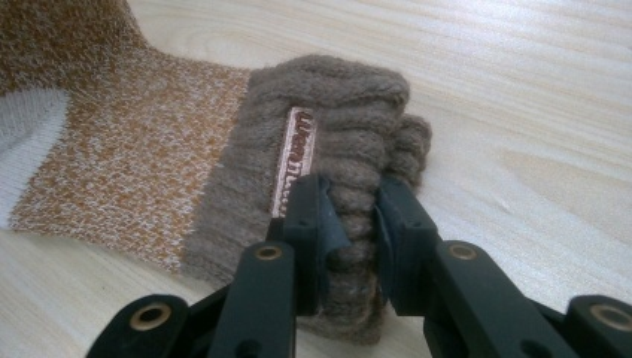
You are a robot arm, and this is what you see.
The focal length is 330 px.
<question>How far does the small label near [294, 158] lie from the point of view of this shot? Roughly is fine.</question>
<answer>Approximately 0.11 metres.</answer>
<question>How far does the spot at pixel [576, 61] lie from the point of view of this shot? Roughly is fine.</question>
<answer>Approximately 0.14 metres.</answer>
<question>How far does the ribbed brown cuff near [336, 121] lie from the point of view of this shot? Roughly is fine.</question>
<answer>Approximately 0.10 metres.</answer>
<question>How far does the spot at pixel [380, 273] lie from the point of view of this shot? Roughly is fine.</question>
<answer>Approximately 0.08 metres.</answer>
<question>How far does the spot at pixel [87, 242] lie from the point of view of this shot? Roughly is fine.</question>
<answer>Approximately 0.16 metres.</answer>
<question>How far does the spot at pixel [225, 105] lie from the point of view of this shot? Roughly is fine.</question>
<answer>Approximately 0.17 metres.</answer>
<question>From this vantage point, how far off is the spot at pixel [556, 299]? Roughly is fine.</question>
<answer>Around 0.12 metres.</answer>
